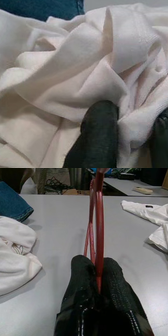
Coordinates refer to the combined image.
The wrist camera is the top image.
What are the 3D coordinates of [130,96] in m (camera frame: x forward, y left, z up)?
(0.089, -0.019, -0.005)

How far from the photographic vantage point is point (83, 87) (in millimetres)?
95

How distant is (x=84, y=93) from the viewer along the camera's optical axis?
0.095m

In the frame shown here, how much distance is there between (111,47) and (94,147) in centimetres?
4.3

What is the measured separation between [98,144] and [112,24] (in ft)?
0.150

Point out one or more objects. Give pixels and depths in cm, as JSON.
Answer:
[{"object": "white shirt", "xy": [117, 57], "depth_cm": 8.4}]

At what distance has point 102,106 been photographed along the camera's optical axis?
86mm

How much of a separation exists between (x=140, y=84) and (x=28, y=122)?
57 mm

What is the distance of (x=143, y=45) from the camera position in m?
0.084

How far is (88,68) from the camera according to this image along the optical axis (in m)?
0.097

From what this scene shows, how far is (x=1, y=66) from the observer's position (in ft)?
0.404

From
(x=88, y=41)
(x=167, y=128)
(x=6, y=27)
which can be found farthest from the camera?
(x=6, y=27)

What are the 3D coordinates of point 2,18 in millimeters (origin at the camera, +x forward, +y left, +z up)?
(126, 42, 34)

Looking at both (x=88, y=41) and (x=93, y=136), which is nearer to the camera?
(x=93, y=136)

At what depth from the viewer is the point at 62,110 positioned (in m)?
0.102

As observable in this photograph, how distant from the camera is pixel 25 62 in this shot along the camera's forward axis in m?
0.114

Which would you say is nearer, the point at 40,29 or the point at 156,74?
the point at 156,74

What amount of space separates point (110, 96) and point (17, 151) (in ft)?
0.170
